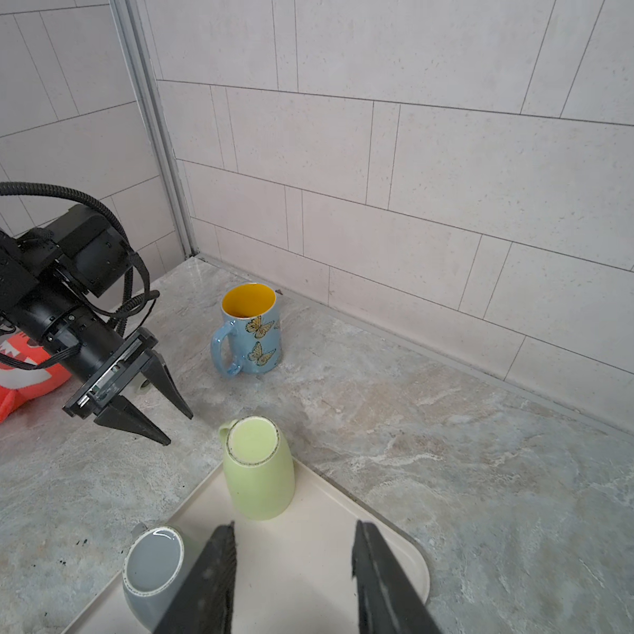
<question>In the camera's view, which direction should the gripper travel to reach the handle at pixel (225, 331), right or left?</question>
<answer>Left.</answer>
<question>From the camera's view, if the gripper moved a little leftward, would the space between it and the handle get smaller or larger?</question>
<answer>Smaller.</answer>
